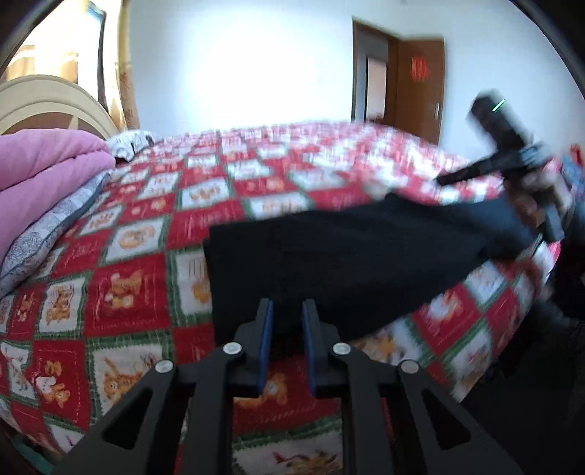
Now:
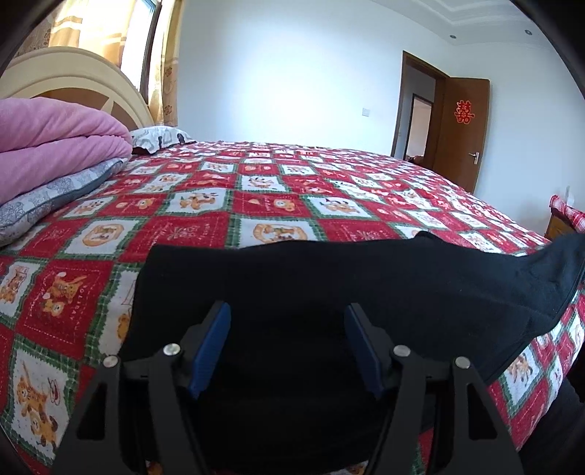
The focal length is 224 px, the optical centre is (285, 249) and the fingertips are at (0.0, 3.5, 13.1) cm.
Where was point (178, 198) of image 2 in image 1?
[186, 194]
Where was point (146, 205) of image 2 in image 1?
[161, 206]
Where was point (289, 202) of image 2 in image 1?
[278, 182]
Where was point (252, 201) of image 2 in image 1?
[249, 185]
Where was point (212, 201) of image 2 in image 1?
[218, 191]
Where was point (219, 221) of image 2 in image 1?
[234, 206]
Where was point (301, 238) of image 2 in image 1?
[297, 210]
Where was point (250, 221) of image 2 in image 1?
[256, 202]
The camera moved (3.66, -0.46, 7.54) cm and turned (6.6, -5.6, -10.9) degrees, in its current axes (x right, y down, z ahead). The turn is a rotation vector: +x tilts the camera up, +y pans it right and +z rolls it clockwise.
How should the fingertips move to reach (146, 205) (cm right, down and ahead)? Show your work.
Same point in image 1: (161, 206)
Lens distortion: too large to triangulate
Depth ≈ 25.3 cm
Right of the camera ≈ -18.6 cm
Down from the camera ≈ -5.9 cm
From the fingertips = (right, down, depth) - fingertips = (-18.6, -5.9, 25.3) - (0.0, 3.5, 13.1) = (-18.6, -9.4, 12.2) cm
Between the fingers? no
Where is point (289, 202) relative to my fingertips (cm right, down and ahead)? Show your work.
Same point in image 1: (278, 182)
Lens distortion: small
Corrected for the turn = (278, 182) rotated by (-6.6, 5.6, 10.9) degrees = (310, 211)
Parallax in x = 310 - 289 = 21 px
Pixels from centre = 310 - 285 = 25 px
Depth = (focal length * move right - pixels from centre * move ahead) / parallax = (224 * 3.66 - 25 * 7.54) / 21 = (819.84 - 188.5) / 21 = 631.34 / 21 = 30.1 cm
Right of the camera ≈ 0.4 cm
Down from the camera ≈ -6.4 cm
From the fingertips = (right, down, depth) - fingertips = (0.4, -6.4, 30.1) - (0.0, 3.5, 13.1) = (0.4, -9.9, 17.0) cm
Between the fingers? no
